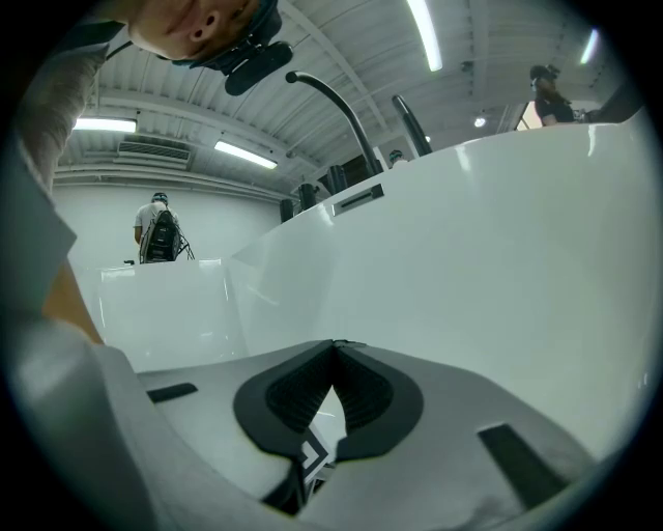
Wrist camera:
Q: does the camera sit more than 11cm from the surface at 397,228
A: Yes.
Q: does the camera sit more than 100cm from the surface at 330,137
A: Yes.
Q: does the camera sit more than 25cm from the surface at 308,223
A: Yes.
